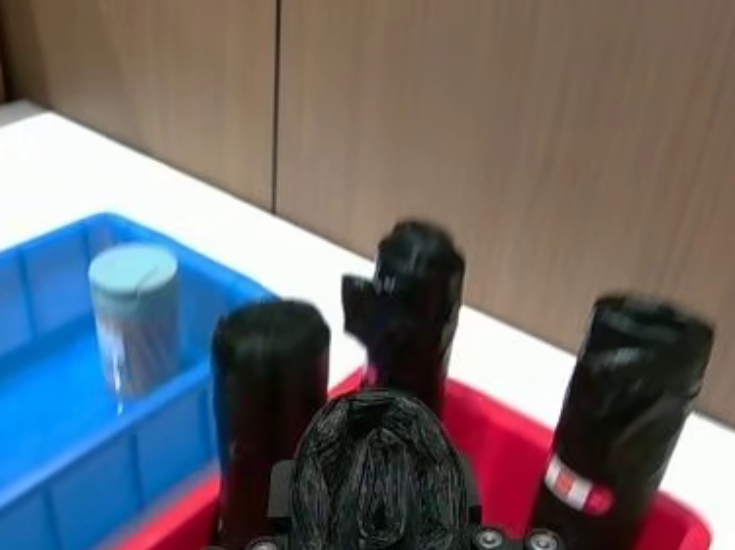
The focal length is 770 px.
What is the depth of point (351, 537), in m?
0.135
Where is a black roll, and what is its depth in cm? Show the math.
Location: (637, 376)
Endpoints: (555, 434), (665, 469)
Apparent span = sqrt((665 - 555)^2 + (469 - 434)^2) = 115 px
True span ≈ 4.3 cm
Distance from the camera = focal length * true span / apparent span = 770 * 4.3 / 115 = 28.8 cm
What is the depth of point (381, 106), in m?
0.560
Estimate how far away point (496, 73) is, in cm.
49.4
